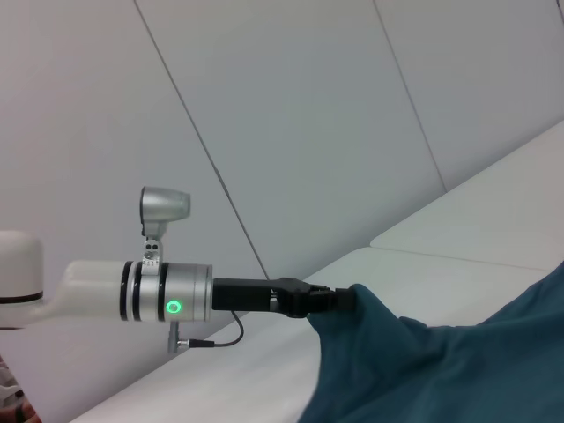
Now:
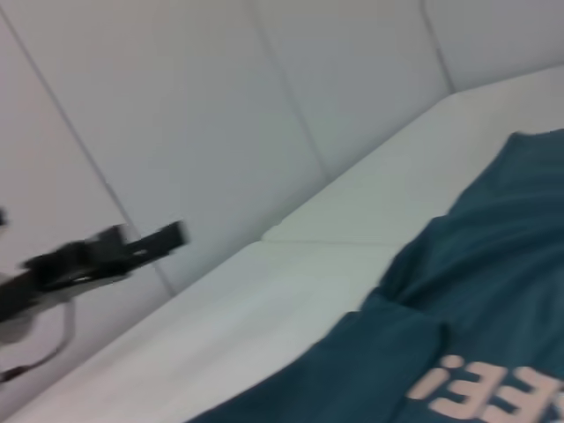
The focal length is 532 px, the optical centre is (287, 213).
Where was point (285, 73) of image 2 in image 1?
[407, 74]
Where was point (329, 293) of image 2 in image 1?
[447, 315]
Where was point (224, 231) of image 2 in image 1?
[329, 234]
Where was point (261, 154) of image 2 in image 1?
[374, 158]
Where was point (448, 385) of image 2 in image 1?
out of view
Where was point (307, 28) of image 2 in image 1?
[435, 28]
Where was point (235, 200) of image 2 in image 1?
[343, 203]
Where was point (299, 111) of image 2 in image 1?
[418, 115]
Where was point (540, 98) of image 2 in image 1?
out of view
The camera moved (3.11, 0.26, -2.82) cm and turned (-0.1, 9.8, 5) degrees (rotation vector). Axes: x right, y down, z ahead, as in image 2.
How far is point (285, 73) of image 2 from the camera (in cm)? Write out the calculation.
Match in image 1: (407, 74)
Lens distortion: small
Without the rotation = (407, 74) rotated by (0.1, -9.8, -5) degrees = (302, 70)
Parallax in x = 302 - 285 = 17 px
Pixels from centre = 302 - 287 = 15 px
Depth = (focal length * move right - pixels from centre * move ahead) / parallax = (532 * 3.11 - 15 * (-2.82)) / 17 = (1654.52 - (-42.3)) / 17 = 1696.82 / 17 = 99.8 cm
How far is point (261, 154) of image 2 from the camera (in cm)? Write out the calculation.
Match in image 1: (374, 158)
Lens distortion: small
Without the rotation = (374, 158) rotated by (0.1, -9.8, -5) degrees = (277, 154)
Parallax in x = 277 - 261 = 16 px
Pixels from centre = 277 - 287 = -10 px
Depth = (focal length * move right - pixels from centre * move ahead) / parallax = (532 * 3.11 - (-10) * (-2.82)) / 16 = (1654.52 - 28.2) / 16 = 1626.32 / 16 = 101.6 cm
